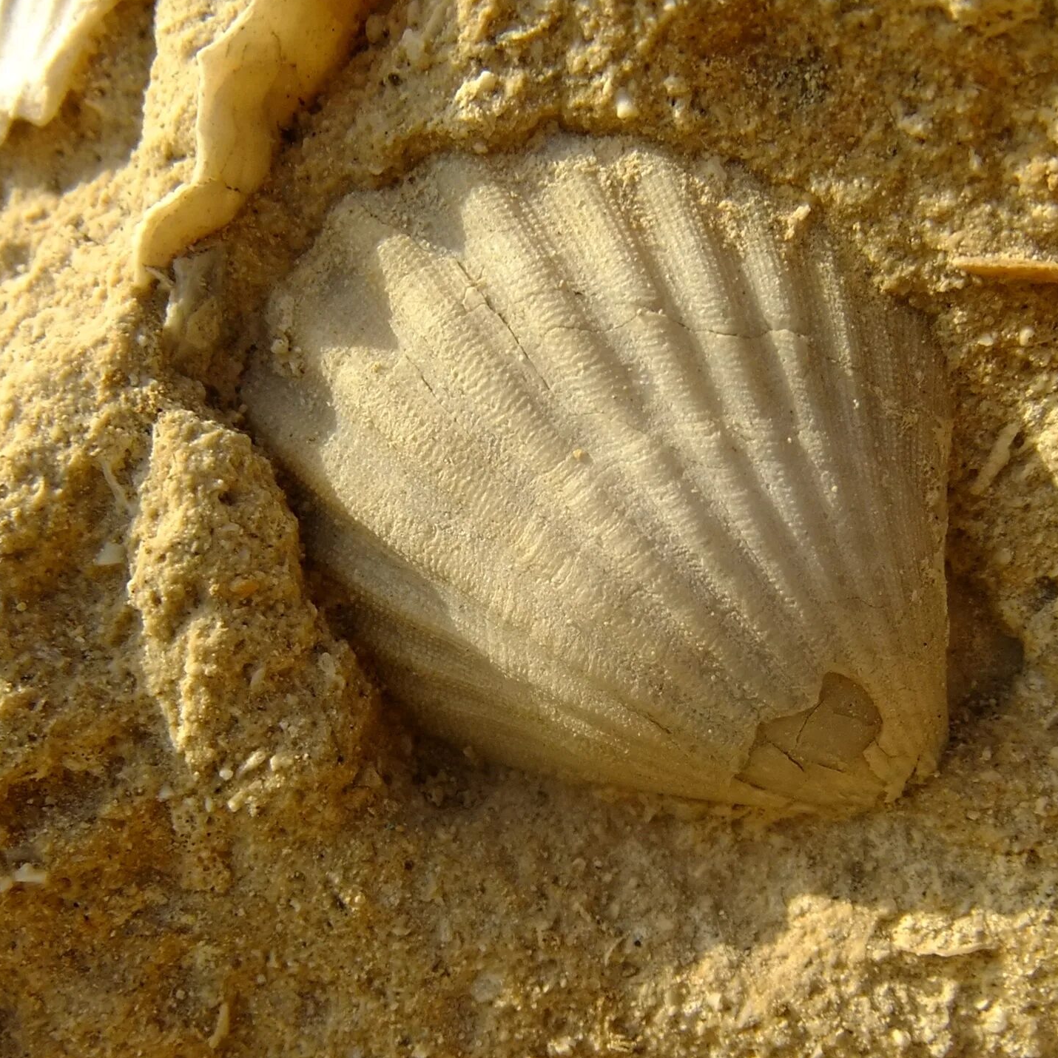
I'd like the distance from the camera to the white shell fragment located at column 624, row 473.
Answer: ~54mm
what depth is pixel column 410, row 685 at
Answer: ~59mm
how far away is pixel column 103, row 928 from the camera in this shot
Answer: ~55mm
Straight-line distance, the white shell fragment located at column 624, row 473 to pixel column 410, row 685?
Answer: ~13mm
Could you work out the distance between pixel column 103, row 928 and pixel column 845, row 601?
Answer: ~30mm
